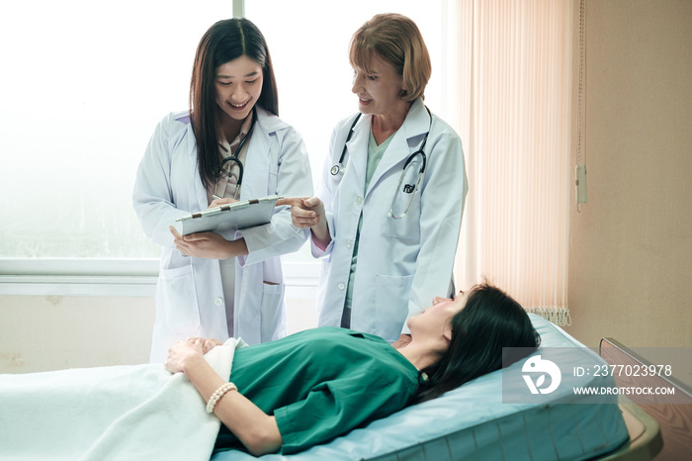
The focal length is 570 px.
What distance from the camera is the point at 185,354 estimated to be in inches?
55.8

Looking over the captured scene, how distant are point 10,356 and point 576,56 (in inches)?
130

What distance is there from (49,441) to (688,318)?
275 cm

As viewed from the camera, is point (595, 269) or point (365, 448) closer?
point (365, 448)

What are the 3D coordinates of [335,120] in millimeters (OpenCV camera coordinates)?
(-54, -574, 2949)

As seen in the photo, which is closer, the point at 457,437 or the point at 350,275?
the point at 457,437

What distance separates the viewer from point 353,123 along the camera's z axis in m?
1.99

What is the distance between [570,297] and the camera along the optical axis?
279cm

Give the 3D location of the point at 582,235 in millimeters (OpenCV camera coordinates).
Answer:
(1161, 27, 2775)

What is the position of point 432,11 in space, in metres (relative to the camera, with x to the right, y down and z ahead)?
(0.43, -1.09, 2.82)

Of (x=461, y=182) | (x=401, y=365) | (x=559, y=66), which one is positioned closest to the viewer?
(x=401, y=365)

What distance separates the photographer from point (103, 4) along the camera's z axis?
9.71 feet

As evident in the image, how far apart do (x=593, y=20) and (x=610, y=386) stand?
2045 millimetres

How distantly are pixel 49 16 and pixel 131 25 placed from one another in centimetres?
46

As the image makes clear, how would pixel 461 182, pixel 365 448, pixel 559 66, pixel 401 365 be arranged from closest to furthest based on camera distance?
pixel 365 448
pixel 401 365
pixel 461 182
pixel 559 66

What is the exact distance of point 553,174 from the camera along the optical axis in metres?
2.70

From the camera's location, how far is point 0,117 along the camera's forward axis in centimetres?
310

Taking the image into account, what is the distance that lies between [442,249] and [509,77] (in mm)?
1345

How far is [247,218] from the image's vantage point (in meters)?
1.67

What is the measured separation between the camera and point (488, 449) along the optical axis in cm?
119

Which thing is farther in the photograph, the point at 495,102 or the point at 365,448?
the point at 495,102

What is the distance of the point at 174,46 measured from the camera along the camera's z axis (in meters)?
2.95

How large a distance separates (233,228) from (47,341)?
1.87 meters
